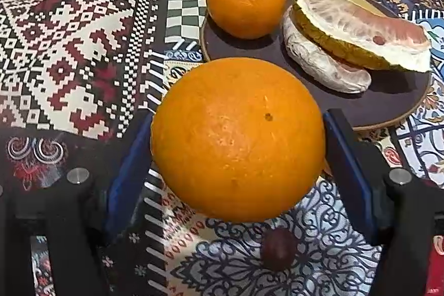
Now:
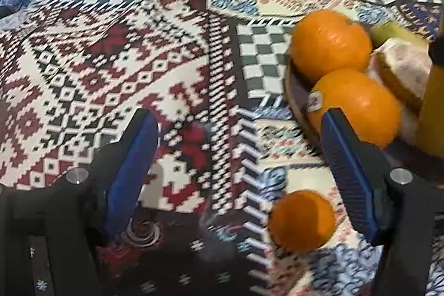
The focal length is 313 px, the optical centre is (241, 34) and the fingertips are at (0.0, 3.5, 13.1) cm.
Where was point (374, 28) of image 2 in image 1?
out of view
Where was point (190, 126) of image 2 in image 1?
[105, 66]
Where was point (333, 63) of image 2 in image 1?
[243, 9]
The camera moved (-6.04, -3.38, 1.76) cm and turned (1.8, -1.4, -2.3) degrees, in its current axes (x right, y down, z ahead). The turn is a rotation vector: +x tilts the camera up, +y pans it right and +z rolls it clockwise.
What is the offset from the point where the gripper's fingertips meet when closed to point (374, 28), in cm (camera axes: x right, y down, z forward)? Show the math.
Match in image 1: out of view, so can't triangulate
Estimated depth ≈ 29.0 cm
Right of the camera ≈ 13.2 cm
Down from the camera ≈ -0.6 cm
Offset = (right, down, depth) - fingertips = (13.2, -0.6, 29.0) - (0.0, 3.5, 13.1) = (13.2, -4.1, 15.9) cm
Would the fingertips close on that exact spot? no
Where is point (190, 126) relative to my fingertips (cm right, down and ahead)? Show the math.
Match in image 1: (105, 66)
Lens distortion: too large to triangulate
Estimated depth ≈ 19.2 cm
Right of the camera ≈ -3.2 cm
Down from the camera ≈ 5.9 cm
Offset = (right, down, depth) - fingertips = (-3.2, 5.9, 19.2) - (0.0, 3.5, 13.1) = (-3.2, 2.4, 6.1) cm
Would the fingertips close on that exact spot? no
